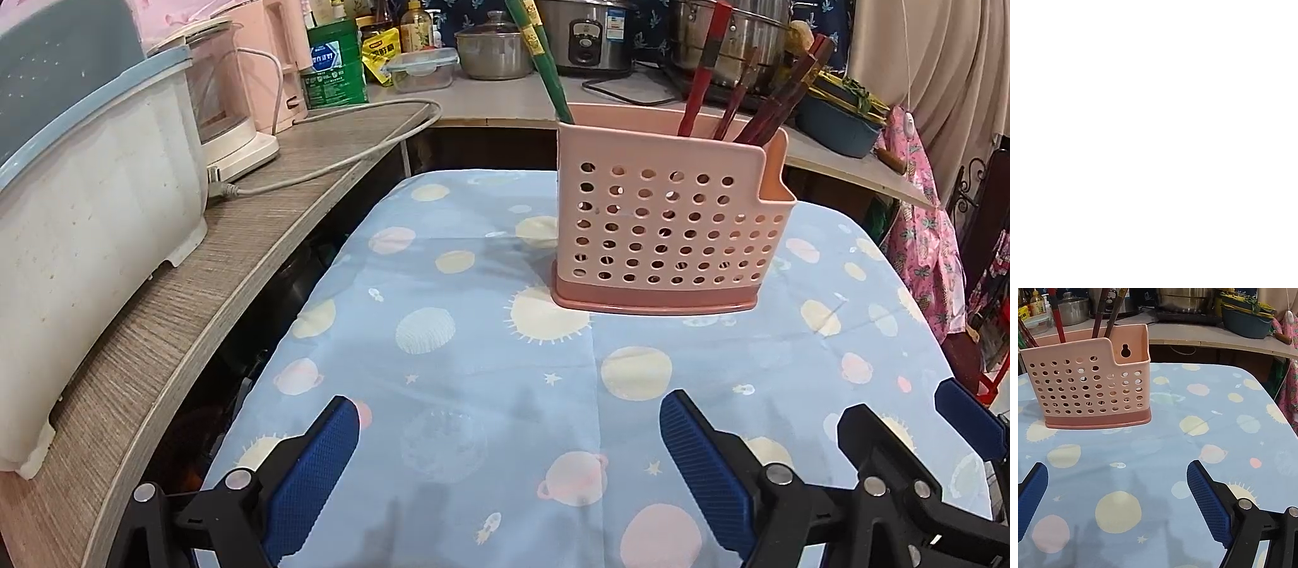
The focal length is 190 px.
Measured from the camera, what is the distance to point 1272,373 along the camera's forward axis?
77.4 centimetres

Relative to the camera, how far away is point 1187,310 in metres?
0.692

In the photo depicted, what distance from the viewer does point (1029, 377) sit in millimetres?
241

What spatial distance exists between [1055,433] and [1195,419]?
0.237 meters

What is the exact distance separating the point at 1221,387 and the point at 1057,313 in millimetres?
350

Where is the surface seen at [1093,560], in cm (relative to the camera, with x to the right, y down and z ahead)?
(-5.8, 14.0, 16.3)

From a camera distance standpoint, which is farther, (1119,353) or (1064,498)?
(1119,353)

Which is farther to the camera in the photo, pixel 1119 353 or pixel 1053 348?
pixel 1119 353

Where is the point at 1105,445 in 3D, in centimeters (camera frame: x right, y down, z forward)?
(-7.7, 2.7, 28.1)

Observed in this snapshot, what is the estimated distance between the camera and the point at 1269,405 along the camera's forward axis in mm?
369

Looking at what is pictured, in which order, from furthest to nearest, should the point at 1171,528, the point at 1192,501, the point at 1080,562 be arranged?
the point at 1192,501 → the point at 1171,528 → the point at 1080,562

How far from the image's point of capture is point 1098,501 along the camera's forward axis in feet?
0.707

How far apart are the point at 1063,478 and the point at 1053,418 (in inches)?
4.62

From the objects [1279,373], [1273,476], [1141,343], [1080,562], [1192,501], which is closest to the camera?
[1080,562]

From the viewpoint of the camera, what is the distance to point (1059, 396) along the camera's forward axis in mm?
265

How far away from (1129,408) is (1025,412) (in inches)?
8.79

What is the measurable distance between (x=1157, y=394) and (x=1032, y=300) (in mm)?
961

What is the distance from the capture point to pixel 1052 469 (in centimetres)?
24.1

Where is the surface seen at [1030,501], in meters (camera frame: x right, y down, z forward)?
(-0.061, 0.039, 0.077)

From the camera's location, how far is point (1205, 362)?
714 millimetres

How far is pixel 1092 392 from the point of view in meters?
0.266

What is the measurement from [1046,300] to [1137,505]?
1.204 meters

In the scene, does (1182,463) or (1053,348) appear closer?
(1053,348)
